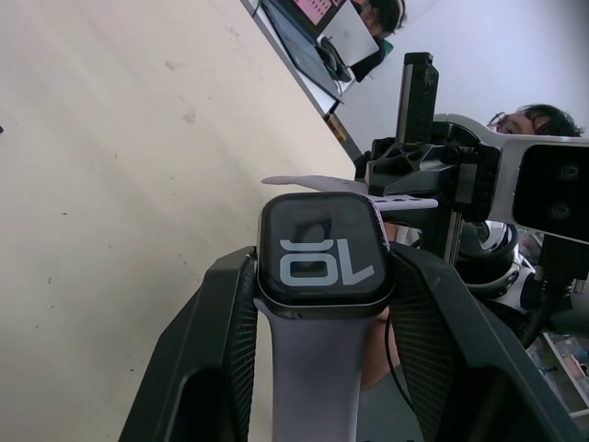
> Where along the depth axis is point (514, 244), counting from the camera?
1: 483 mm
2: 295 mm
2
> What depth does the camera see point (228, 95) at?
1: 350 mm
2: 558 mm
1
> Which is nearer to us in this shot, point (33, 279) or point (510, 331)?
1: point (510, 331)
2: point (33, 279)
1
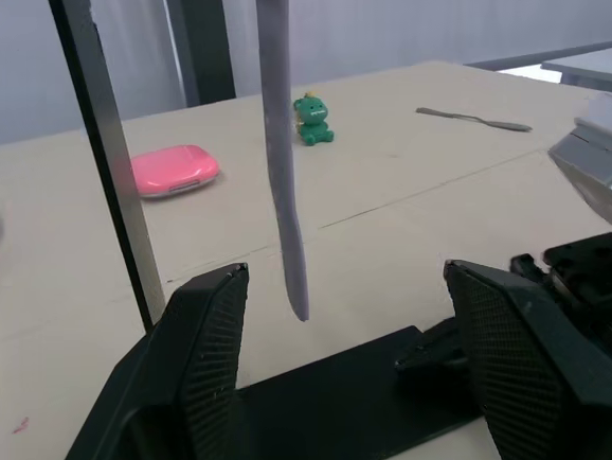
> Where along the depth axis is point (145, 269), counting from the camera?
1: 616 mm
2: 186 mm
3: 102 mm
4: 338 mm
3
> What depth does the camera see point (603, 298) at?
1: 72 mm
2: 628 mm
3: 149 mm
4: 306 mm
3
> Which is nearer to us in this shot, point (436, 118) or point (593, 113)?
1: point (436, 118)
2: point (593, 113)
2
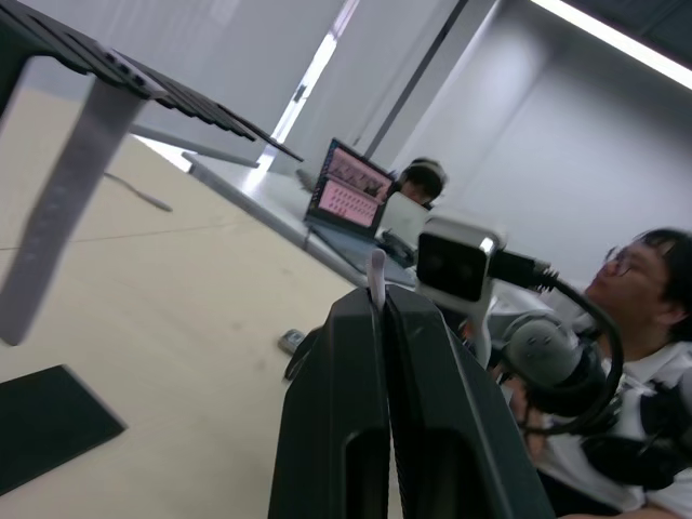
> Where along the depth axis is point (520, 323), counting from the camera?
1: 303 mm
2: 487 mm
1
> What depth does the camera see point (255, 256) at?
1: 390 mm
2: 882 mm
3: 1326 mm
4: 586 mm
4
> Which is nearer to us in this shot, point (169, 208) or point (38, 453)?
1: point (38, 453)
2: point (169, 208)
1
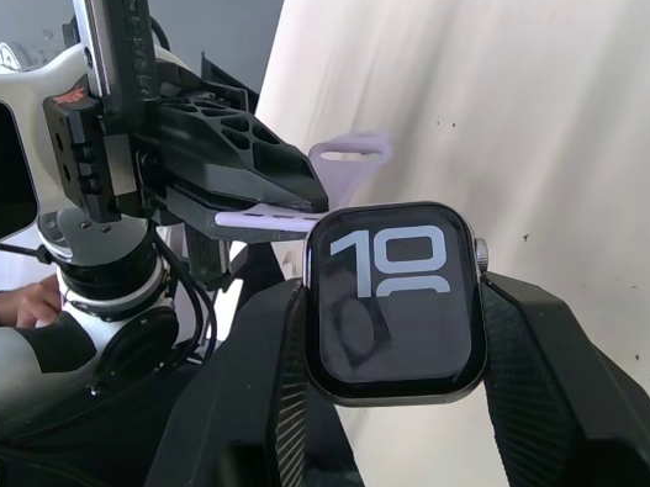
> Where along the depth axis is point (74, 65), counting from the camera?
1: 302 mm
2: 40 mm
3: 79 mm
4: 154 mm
4
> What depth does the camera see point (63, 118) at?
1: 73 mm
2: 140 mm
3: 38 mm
2
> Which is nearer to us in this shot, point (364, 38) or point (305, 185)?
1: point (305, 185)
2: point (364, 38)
1
